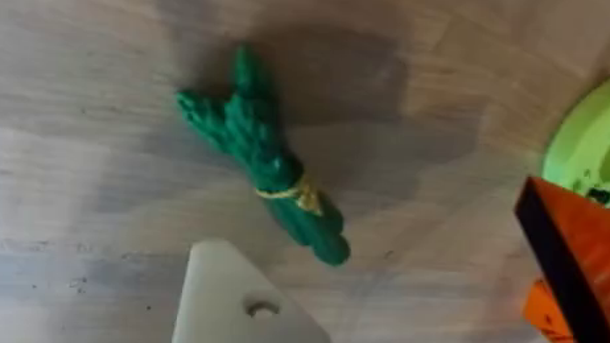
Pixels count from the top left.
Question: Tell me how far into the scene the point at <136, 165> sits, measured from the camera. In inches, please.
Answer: ~7.0 in

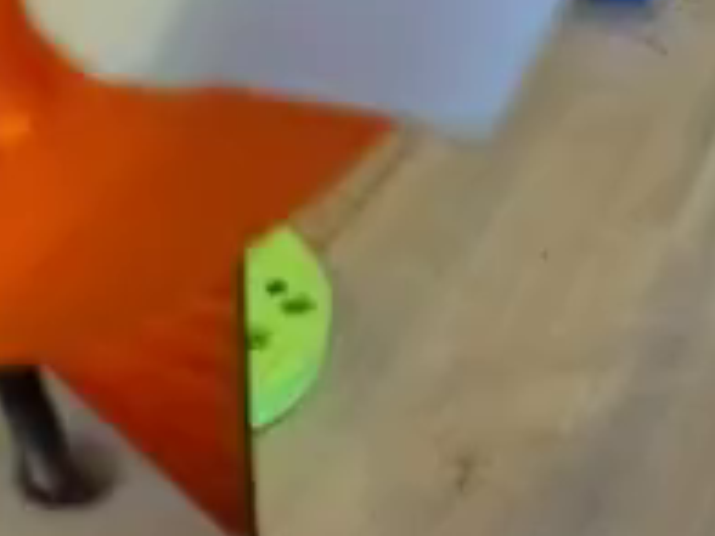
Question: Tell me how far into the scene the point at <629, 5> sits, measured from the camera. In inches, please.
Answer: ~22.3 in

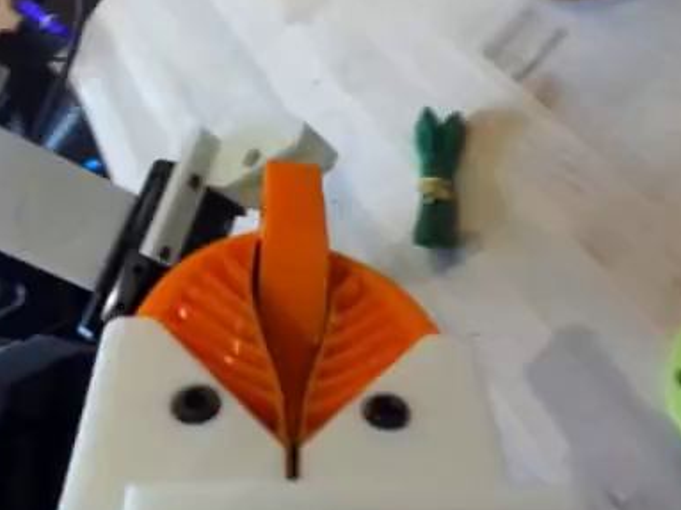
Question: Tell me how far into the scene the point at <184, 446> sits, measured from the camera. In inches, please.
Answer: ~5.1 in

